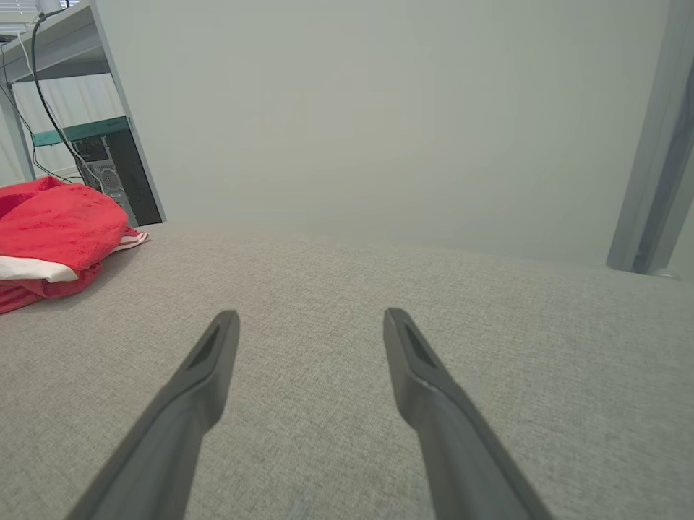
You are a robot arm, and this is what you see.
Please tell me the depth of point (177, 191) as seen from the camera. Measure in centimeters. 86.6 cm
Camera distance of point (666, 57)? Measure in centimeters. 42.2 cm
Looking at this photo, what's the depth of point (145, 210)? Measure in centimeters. 151.1 cm
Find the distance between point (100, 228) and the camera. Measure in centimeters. 32.1 cm
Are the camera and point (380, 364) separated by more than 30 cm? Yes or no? no
